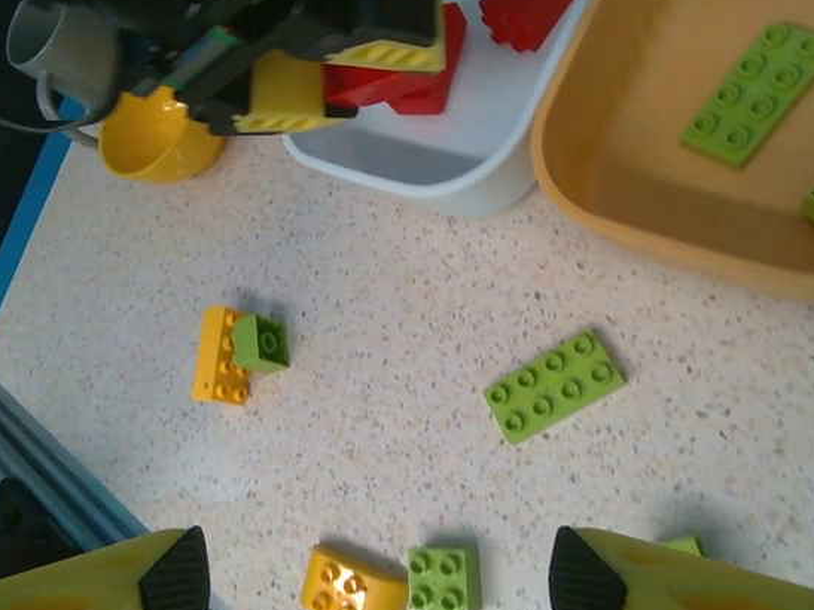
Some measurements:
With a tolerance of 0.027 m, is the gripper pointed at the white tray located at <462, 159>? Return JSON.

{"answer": false}

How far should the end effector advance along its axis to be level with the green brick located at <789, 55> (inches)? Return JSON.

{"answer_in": 8.8}

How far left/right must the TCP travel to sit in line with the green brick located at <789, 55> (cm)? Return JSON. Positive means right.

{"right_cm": 18.8}

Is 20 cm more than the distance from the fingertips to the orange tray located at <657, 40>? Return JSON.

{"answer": false}

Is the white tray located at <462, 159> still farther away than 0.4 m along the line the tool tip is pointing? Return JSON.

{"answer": false}

